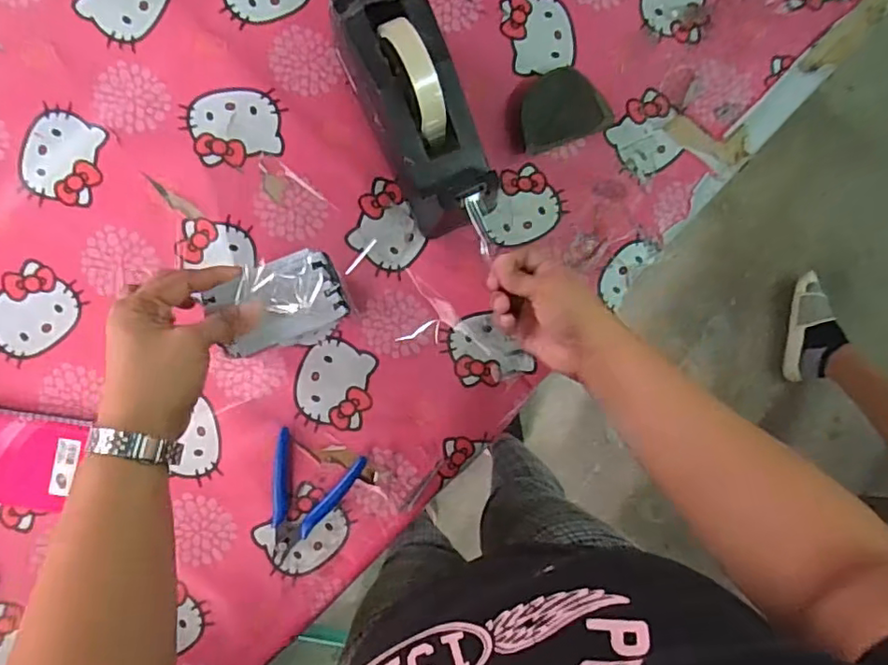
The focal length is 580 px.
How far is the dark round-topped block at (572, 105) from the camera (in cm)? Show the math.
Edges: (520, 134), (607, 102)
Actual span ≈ 8.9 cm
Apparent span = √((607 − 520)² + (134 − 102)²) = 93 px
Depth = focal length × actual span / apparent span = 580 × 8.9 / 93 = 55.5 cm
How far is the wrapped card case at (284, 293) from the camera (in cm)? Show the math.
Edges: (206, 312), (336, 269)
Actual span ≈ 9.9 cm
Apparent span = √((336 − 206)² + (312 − 269)²) = 137 px
Depth = focal length × actual span / apparent span = 580 × 9.9 / 137 = 41.9 cm
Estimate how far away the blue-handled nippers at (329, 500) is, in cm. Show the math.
Edges: (282, 427), (282, 562)
Actual span ≈ 12.6 cm
Apparent span = 562 − 427 = 135 px
Depth = focal length × actual span / apparent span = 580 × 12.6 / 135 = 54.1 cm
